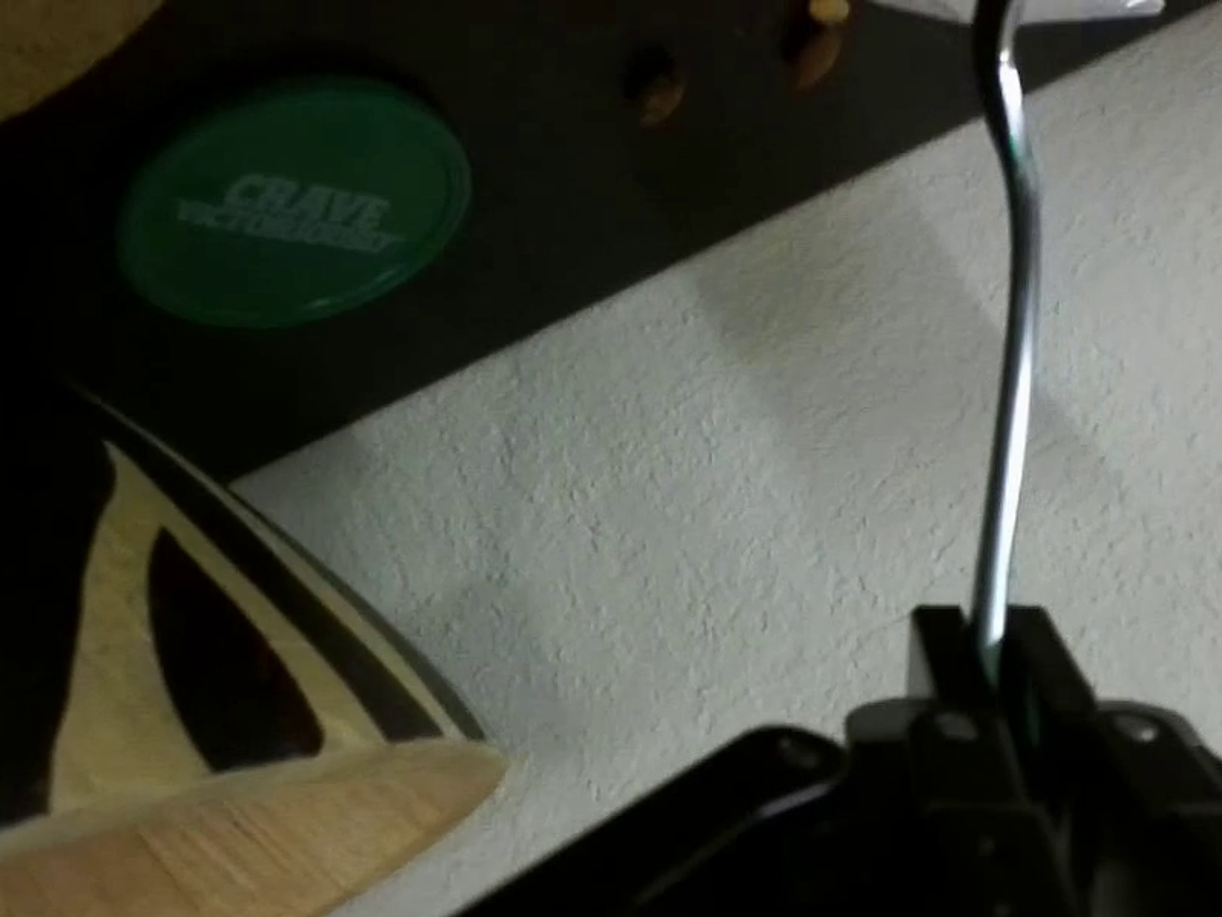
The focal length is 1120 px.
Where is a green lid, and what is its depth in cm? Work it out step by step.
Pixel: (294, 205)
Endpoints: (118, 266), (460, 144)
Size in the image = sqrt((460 - 118)**2 + (266 - 144)**2) = 363 px
Actual size ~ 8.7 cm
Distance = focal length * actual size / size in the image = 1120 * 8.7 / 363 = 26.8 cm
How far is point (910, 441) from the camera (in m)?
0.40
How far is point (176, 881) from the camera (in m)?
0.34
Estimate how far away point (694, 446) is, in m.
0.40
